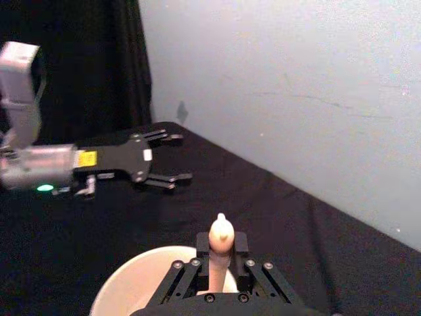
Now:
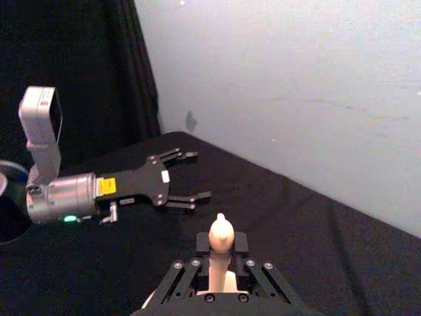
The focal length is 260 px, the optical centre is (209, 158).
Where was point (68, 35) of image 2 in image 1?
[66, 13]
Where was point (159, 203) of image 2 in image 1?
[138, 179]
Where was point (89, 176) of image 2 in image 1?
[70, 146]
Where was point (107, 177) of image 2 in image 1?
[88, 150]
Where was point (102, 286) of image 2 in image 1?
[73, 258]
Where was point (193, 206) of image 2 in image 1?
[172, 186]
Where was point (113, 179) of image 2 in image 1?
[94, 152]
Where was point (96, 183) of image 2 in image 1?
[76, 154]
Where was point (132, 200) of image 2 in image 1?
[112, 175]
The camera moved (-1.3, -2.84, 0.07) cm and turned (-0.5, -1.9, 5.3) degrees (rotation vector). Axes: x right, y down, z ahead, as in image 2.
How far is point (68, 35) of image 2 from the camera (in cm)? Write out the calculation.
Match in image 1: (66, 13)
Lens distortion: small
Without the rotation = (66, 13) rotated by (0.5, 1.9, -5.3) degrees = (64, 26)
Parallax in y = 26 - 35 = -9 px, too small to triangulate
Depth by eye ≈ 78.0 cm
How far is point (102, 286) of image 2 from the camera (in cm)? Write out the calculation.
Match in image 1: (73, 258)
Lens distortion: small
Without the rotation = (73, 258) rotated by (0.5, 1.9, -5.3) degrees = (94, 265)
Parallax in y = 265 - 286 = -21 px
Pixels from centre = 265 - 158 = 107 px
Depth = (focal length · move down - pixels from centre · move ahead) / parallax = (260 · (-2.84) - 107 · 0.07) / (-21) = (-738.4 - 7.49) / (-21) = -745.89 / (-21) = 35.5 cm
